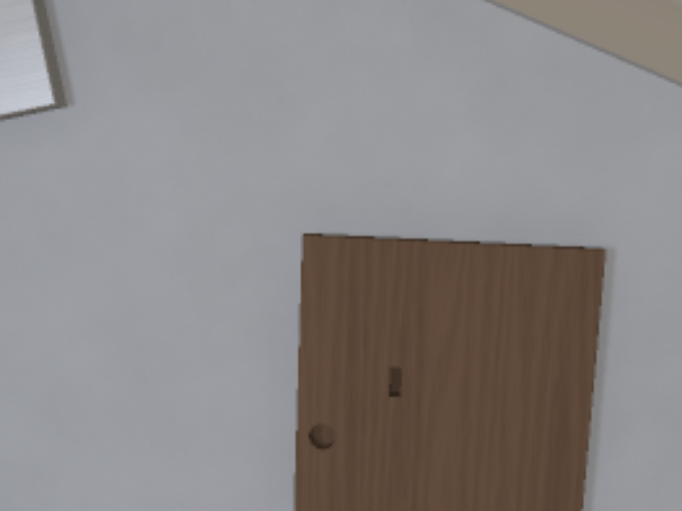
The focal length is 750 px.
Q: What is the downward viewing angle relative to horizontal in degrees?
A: 80
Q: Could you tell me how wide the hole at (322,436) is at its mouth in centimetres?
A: 1.1
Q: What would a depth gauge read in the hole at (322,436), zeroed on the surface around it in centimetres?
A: 0.7
